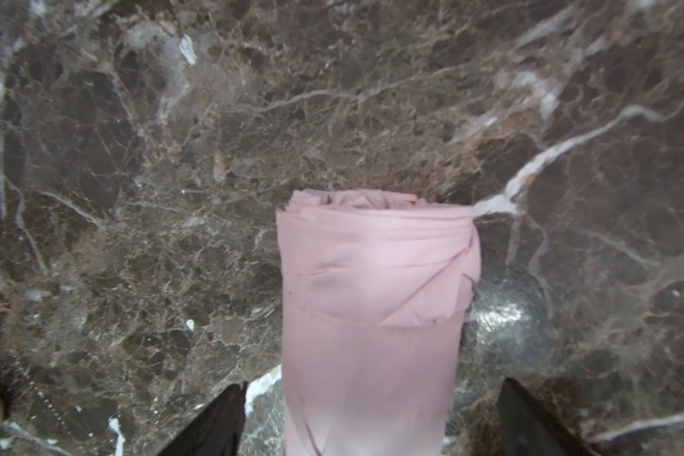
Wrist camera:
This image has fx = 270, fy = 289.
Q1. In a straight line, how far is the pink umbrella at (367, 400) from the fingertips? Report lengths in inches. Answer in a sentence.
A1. The straight-line distance between the gripper tips and the pink umbrella at (367, 400) is 0.5 inches.

